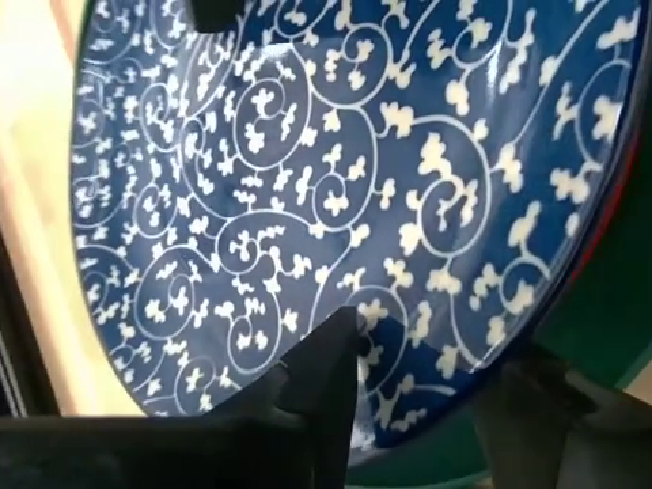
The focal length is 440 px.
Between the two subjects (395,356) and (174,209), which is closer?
(395,356)

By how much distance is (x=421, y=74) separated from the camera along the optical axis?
107mm

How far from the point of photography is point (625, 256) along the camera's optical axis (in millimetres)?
117

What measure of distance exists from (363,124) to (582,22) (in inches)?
2.37

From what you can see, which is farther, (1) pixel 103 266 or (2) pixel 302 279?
(1) pixel 103 266

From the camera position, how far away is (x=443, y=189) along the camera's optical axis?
0.099 meters

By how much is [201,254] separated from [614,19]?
0.140 metres

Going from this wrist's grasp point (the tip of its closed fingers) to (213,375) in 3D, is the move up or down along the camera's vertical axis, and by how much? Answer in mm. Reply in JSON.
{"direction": "down", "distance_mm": 23}

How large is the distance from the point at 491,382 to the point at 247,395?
4.5 centimetres

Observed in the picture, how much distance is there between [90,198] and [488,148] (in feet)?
0.538

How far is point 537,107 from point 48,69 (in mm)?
336

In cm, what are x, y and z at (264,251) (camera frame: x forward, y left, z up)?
(14.6, 2.0, -0.2)

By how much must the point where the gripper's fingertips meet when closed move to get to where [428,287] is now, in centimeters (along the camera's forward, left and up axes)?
(-1.3, -0.2, 1.1)

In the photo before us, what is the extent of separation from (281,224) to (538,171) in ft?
0.273

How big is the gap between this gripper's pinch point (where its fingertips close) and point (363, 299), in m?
0.013

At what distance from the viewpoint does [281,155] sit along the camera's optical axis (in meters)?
0.143

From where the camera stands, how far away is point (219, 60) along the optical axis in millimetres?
159

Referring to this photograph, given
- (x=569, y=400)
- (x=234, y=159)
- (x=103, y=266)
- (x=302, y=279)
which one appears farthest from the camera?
(x=103, y=266)

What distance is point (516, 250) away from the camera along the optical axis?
0.079m

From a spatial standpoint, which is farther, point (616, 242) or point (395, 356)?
point (616, 242)

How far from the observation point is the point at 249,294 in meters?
0.148

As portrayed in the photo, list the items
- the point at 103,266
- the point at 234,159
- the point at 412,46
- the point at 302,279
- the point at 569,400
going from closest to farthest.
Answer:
the point at 569,400 → the point at 412,46 → the point at 302,279 → the point at 234,159 → the point at 103,266

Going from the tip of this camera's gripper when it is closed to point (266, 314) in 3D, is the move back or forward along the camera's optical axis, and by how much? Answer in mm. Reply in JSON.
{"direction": "forward", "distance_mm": 34}

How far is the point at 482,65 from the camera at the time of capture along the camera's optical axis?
0.092 metres

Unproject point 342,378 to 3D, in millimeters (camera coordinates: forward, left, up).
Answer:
(77, -3, -24)

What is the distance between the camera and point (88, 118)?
0.623 feet

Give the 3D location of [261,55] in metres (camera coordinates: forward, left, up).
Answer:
(0.148, 0.021, 0.062)
